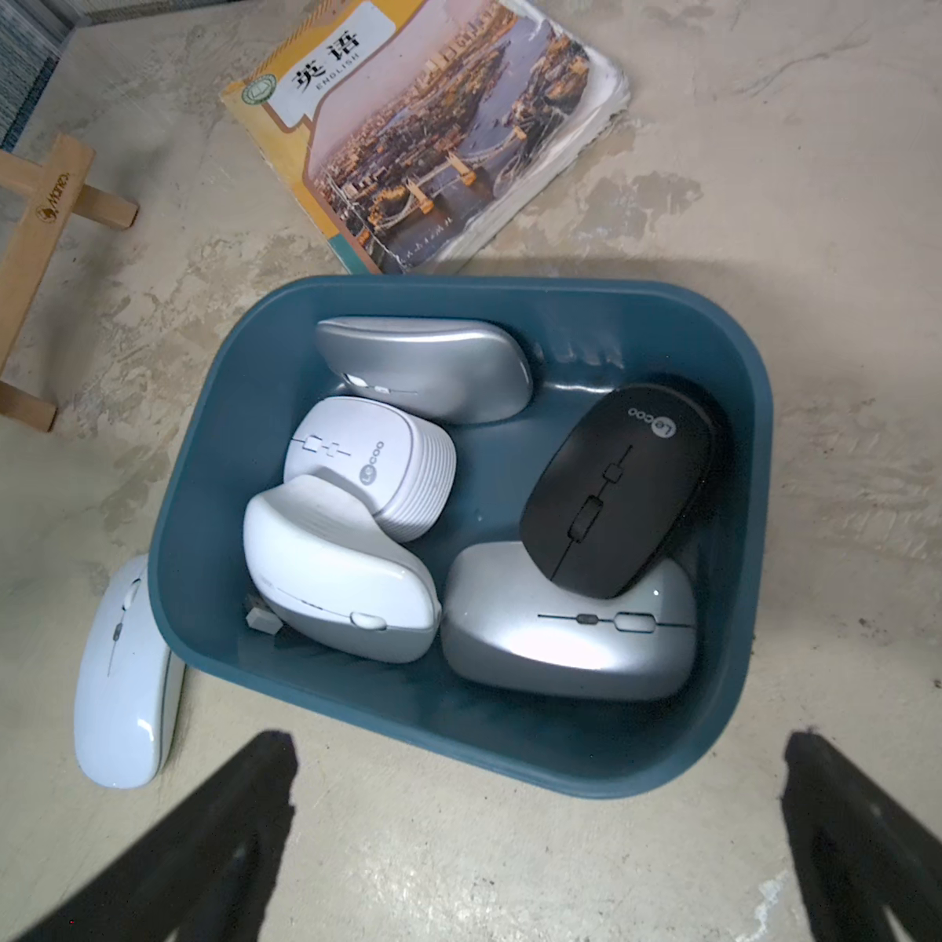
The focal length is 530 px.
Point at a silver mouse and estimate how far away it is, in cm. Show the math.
Location: (527, 636)
Edge pixels: (443, 607), (696, 636)
Size in pixels = √((696 − 443)² + (636 − 607)²) = 255 px
Real size ≈ 10.7 cm
Distance = focal length × real size ÷ size in pixels = 530 × 10.7 ÷ 255 = 22.2 cm
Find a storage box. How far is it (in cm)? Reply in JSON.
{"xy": [601, 335], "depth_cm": 23.1}
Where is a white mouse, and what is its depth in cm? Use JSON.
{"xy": [130, 669], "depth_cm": 27.0}
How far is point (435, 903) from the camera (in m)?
0.22
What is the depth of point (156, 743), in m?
0.27
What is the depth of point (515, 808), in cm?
22.5
